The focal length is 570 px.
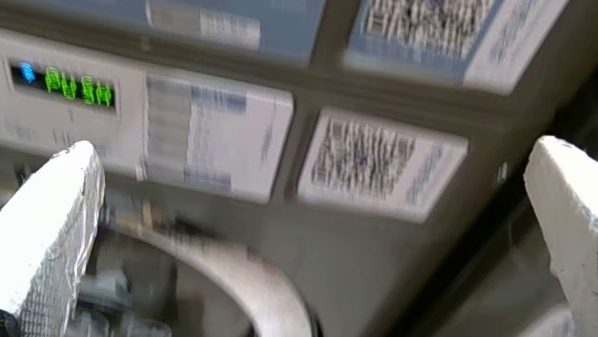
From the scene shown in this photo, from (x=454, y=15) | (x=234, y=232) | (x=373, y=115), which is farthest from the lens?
(x=234, y=232)

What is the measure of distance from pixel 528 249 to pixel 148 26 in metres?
0.33

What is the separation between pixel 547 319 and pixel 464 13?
0.978ft

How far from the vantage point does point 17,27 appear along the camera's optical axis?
0.34m

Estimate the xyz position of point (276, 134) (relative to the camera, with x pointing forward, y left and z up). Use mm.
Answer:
(385, 16, 23)

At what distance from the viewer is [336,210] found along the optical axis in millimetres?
448

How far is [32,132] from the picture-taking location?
40.6cm

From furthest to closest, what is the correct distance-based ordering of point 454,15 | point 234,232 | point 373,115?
point 234,232
point 373,115
point 454,15

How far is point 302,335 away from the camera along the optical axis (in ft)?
2.02

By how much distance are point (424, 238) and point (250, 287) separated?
18.0cm

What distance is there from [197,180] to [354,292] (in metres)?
0.20

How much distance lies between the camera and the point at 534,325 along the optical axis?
0.50m

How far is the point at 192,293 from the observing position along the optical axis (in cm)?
58.6

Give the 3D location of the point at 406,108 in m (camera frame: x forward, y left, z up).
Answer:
(0.364, -0.066, 0.037)

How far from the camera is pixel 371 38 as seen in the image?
325 millimetres

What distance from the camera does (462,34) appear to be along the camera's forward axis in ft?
1.05

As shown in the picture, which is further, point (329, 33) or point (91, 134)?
point (91, 134)

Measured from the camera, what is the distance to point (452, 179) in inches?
16.25

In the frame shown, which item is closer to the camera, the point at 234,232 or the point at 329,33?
the point at 329,33

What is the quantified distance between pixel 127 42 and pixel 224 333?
1.316 feet

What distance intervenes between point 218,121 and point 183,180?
0.07 m

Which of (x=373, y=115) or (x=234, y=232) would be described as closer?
(x=373, y=115)

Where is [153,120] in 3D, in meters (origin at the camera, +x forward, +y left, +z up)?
(0.384, 0.099, 0.032)
